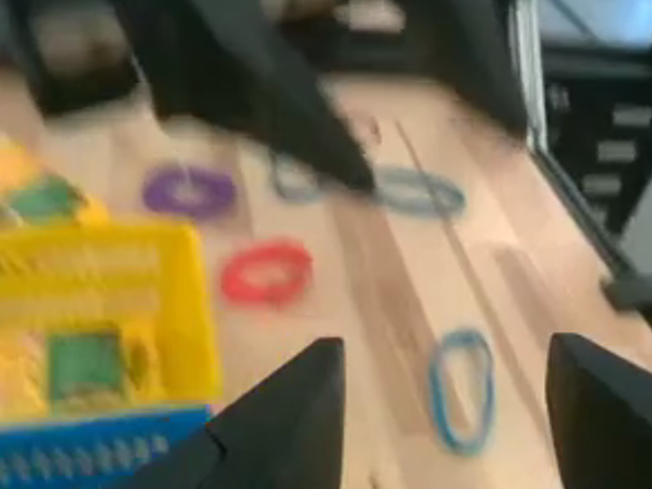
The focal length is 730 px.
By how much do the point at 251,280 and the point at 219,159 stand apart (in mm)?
126

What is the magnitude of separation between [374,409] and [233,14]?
0.741 ft

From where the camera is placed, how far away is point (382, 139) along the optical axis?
56.3cm

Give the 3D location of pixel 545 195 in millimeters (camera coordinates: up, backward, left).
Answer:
(37, -533, -166)

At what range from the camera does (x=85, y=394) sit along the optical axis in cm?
33.2

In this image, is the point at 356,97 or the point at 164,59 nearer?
the point at 164,59

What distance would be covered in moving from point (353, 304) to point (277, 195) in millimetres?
110

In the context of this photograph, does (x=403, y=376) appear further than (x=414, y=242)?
No

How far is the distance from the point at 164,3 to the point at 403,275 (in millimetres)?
275

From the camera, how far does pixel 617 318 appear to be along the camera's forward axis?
0.435 m

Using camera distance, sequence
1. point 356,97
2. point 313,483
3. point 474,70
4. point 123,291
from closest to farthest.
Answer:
point 313,483 → point 474,70 → point 123,291 → point 356,97

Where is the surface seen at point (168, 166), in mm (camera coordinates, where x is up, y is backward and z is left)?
(53, -499, 105)

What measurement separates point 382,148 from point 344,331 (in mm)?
198

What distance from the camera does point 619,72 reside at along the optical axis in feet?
2.242

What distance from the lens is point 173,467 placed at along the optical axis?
6.7cm

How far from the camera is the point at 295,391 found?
0.084 metres

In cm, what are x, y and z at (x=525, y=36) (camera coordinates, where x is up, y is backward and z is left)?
(17.4, -59.2, -16.8)

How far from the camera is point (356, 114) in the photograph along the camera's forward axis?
0.588m

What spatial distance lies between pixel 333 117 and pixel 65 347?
22.3 centimetres

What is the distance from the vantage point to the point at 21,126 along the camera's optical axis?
0.515 metres

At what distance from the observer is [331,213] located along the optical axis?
18.99 inches

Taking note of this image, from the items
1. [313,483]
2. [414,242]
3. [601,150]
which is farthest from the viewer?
[601,150]

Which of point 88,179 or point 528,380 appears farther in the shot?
point 88,179
